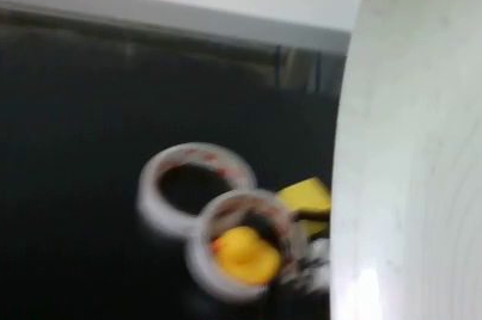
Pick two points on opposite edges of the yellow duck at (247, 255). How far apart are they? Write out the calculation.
Actual size ≈ 3.9 cm
Endpoints: (228, 274), (263, 240)
Size in pixels = √((263 - 228)² + (274 - 240)²) = 49 px
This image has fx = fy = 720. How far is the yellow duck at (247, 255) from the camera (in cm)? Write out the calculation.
Distance = focal length · actual size / size in pixels = 720 · 3.9 / 49 = 57.3 cm
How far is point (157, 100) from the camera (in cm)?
64.6
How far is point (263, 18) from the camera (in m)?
0.762
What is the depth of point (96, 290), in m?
0.509
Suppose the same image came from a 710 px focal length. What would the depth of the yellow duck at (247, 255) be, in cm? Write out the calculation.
Distance = focal length · actual size / size in pixels = 710 · 3.9 / 49 = 56.5 cm
